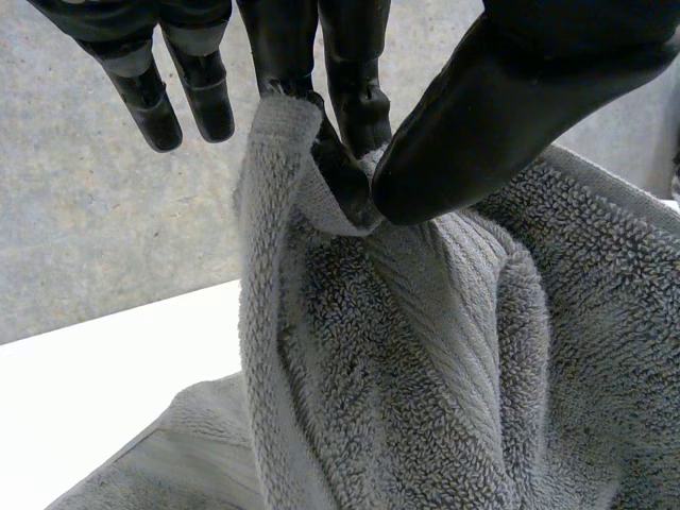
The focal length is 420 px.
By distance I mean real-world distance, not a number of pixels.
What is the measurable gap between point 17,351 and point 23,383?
0.109 meters

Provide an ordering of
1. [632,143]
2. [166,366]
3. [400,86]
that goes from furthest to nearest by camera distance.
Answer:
[632,143] > [400,86] > [166,366]

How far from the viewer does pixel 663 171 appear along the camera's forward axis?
1.229m

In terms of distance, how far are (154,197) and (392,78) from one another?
0.458 metres

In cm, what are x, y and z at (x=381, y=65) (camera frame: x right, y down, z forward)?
(7.2, -34.2, 73.4)

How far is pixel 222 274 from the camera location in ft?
2.207

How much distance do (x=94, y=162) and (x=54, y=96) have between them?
0.294 feet

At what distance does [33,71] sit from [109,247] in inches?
9.31

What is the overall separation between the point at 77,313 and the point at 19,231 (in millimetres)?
132

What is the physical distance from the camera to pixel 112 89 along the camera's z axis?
0.558 m

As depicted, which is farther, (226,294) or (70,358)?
(226,294)

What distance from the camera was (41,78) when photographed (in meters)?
0.522

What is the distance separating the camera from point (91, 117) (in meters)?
0.554

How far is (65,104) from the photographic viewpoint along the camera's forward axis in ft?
1.765

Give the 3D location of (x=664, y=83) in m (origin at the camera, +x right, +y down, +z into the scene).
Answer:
(0.881, -0.477, 1.126)

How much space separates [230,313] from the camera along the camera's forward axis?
561 millimetres

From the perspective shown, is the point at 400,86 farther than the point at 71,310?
Yes

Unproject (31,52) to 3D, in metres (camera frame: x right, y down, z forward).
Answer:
(-0.384, -0.256, 0.513)

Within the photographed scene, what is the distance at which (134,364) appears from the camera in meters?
0.455

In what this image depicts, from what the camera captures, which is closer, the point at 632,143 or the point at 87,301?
the point at 87,301

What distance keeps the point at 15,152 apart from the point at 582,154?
114.7 cm

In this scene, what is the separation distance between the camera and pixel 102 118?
0.559 metres

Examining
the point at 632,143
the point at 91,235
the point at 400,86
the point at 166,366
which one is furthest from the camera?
the point at 632,143
